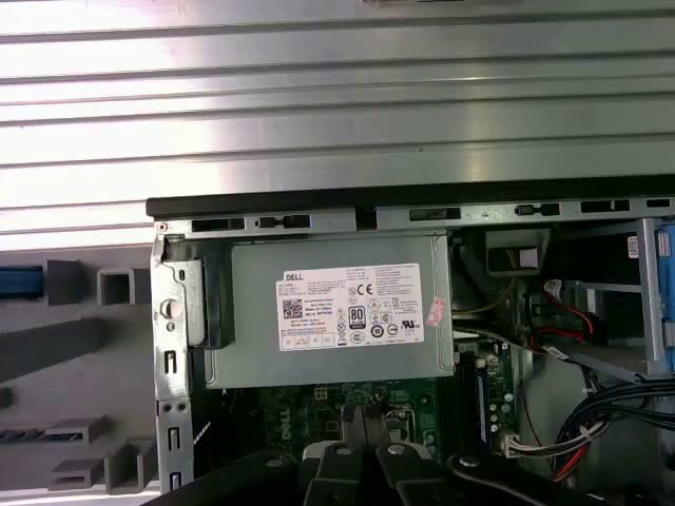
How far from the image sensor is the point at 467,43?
0.389m

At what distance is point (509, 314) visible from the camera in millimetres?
371

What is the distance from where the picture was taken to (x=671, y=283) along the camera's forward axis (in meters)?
0.218

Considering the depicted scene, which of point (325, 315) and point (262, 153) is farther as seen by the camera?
point (262, 153)

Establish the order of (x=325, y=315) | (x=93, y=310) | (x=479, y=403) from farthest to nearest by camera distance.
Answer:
1. (x=93, y=310)
2. (x=479, y=403)
3. (x=325, y=315)

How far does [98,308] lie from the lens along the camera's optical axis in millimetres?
370

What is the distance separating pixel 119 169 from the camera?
37.9 cm

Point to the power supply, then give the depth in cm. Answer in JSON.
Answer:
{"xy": [331, 310], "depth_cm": 22.3}

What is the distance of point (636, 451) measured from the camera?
381mm

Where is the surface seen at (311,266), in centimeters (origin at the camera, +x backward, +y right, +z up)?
(-22.3, -1.4, -0.4)

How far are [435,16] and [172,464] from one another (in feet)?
1.362

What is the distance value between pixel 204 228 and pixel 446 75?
0.949 feet

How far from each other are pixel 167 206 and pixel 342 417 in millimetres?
233

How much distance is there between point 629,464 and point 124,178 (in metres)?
0.532

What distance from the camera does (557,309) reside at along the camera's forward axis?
342 mm

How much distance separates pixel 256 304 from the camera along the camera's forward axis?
222 mm

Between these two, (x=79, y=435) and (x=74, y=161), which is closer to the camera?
(x=79, y=435)

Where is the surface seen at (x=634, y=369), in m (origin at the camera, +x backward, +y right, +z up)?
(-0.238, 0.171, -0.065)
